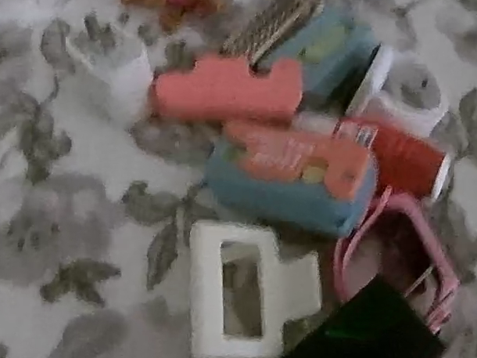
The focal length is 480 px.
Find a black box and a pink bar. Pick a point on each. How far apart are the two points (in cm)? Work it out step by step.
Black box: pixel (361, 356), depth ≈ 16.4 cm
Pink bar: pixel (226, 89), depth ≈ 21.3 cm
Gap in the image plane ≈ 12.1 cm
Depth gap = 21.3 - 16.4 = 4.9 cm
Total distance = sqrt(gap in the image plane^2 + depth gap^2) = sqrt(12.1^2 + 4.9^2) = 13.1 cm
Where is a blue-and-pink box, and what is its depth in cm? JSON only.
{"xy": [287, 175], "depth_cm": 19.4}
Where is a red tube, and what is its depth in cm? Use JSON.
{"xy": [410, 156], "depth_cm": 19.4}
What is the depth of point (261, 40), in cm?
23.8
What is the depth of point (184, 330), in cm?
19.2
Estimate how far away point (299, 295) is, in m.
0.187
